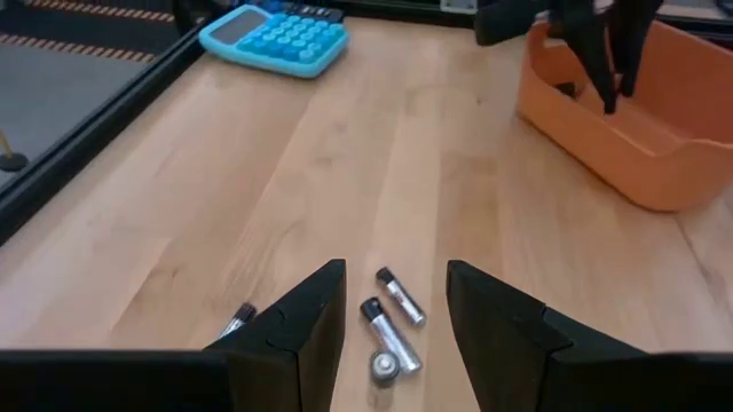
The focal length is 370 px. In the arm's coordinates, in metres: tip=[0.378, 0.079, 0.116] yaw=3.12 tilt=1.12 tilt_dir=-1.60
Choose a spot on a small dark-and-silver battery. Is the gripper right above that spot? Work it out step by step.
Small dark-and-silver battery: pixel (383, 362)
Spot straight below the gripper: (385, 406)
Gap right in the picture ≈ -0.001 m
Gap up in the picture ≈ 0.022 m
Picture right, in the arm's axes = (cos(yaw), sin(yaw)) = (cos(3.12), sin(3.12)) = (-1.000, 0.022)
Picture up, in the arm's axes = (-sin(yaw), cos(yaw)) = (-0.022, -1.000)
Move = gap right · picture right + gap up · picture up = -0.001 · (-1.000, 0.022) + 0.022 · (-0.022, -1.000) = (0.001, -0.022) m
New position = tip + move = (0.378, 0.079) + (0.001, -0.022) = (0.379, 0.057) m
Length of the move = √(0.001² + (-0.022)²) = 0.022 m
Lined up (within 0.02 m)? 0.022 ≥ 0.02, so no
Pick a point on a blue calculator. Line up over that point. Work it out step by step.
Blue calculator: pixel (283, 44)
Spot straight below the gripper: (385, 406)
Gap right in the picture ≈ -0.108 m
Gap up in the picture ≈ 0.362 m
Picture right, in the arm's axes = (cos(yaw), sin(yaw)) = (cos(3.12), sin(3.12)) = (-1.000, 0.022)
Picture up, in the arm's axes = (-sin(yaw), cos(yaw)) = (-0.022, -1.000)
Move = gap right · picture right + gap up · picture up = -0.108 · (-1.000, 0.022) + 0.362 · (-0.022, -1.000) = (0.100, -0.364) m
New position = tip + move = (0.378, 0.079) + (0.100, -0.364) = (0.478, -0.285) m
Length of the move = √(0.100² + (-0.364)²) = 0.377 m
Lined up already (within 0.02 m)? 0.377 ≥ 0.02, so no
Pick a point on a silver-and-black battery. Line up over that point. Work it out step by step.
Silver-and-black battery: pixel (387, 280)
Spot straight below the gripper: (385, 406)
Gap right in the picture ≈ 0.002 m
Gap up in the picture ≈ 0.072 m
Picture right, in the arm's axes = (cos(yaw), sin(yaw)) = (cos(3.12), sin(3.12)) = (-1.000, 0.022)
Picture up, in the arm's axes = (-sin(yaw), cos(yaw)) = (-0.022, -1.000)
Move = gap right · picture right + gap up · picture up = 0.002 · (-1.000, 0.022) + 0.072 · (-0.022, -1.000) = (-0.004, -0.072) m
New position = tip + move = (0.378, 0.079) + (-0.004, -0.072) = (0.374, 0.007) m
Length of the move = √((-0.004)² + (-0.072)²) = 0.072 m
Lined up already (within 0.02 m)? 0.072 ≥ 0.02, so no
